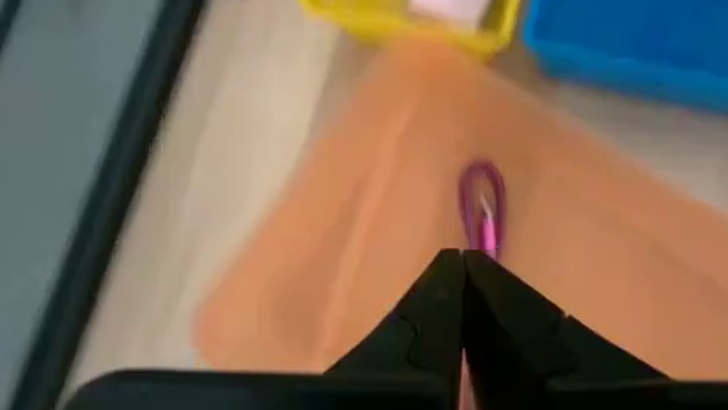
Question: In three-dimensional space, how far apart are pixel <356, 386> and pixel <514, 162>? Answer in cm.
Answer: 26.1 centimeters

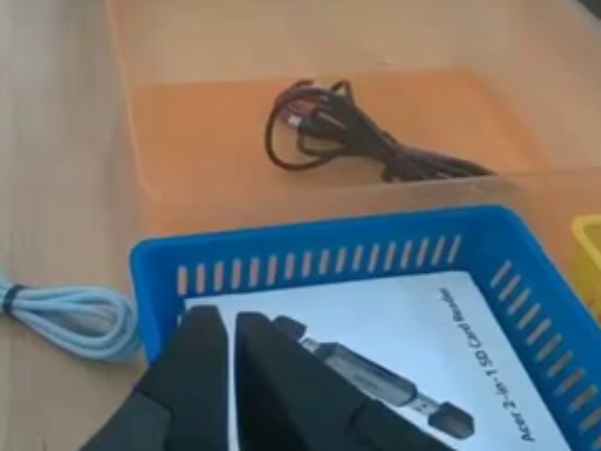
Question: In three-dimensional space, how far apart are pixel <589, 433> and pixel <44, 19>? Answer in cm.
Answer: 39.8 centimeters

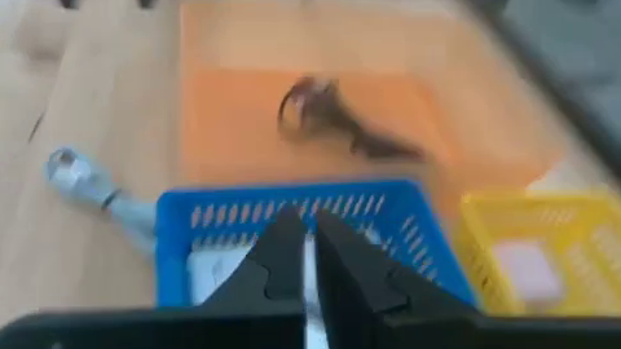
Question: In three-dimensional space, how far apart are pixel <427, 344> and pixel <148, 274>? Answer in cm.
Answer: 22.7 centimeters

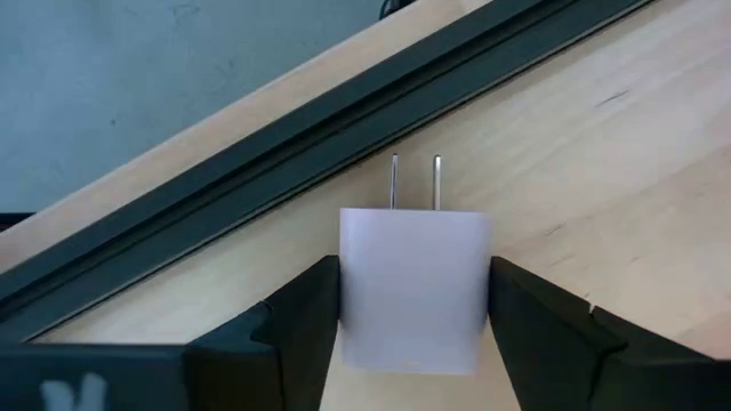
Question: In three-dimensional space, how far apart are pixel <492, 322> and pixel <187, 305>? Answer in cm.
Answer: 9.2 centimeters

